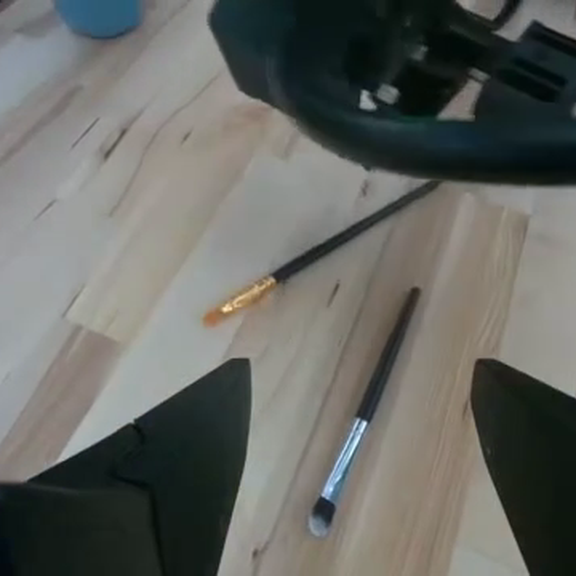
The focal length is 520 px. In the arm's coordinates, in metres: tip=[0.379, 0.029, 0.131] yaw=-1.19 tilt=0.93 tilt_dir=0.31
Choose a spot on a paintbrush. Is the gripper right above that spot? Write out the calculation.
Paintbrush: at (324, 512)
Spot straight below the gripper: (319, 511)
Error right in the image: about 0.002 m
Error up in the image: about -0.001 m
Image right, in the arm's axes = (cos(yaw), sin(yaw)) = (cos(-1.19), sin(-1.19)) = (0.372, -0.928)
Image up, in the arm's axes = (-sin(yaw), cos(yaw)) = (0.928, 0.372)
Move = error right * image right + error up * image up = 0.002 * (0.372, -0.928) + (-0.001) * (0.928, 0.372) = (0.000, -0.002) m
New position = tip + move = (0.379, 0.029) + (0.000, -0.002) = (0.379, 0.027) m
Distance to move = sqrt(0.000^2 + (-0.002)^2) = 0.002 m
Lined up (within 0.02 m)? 0.002 < 0.02, so yes
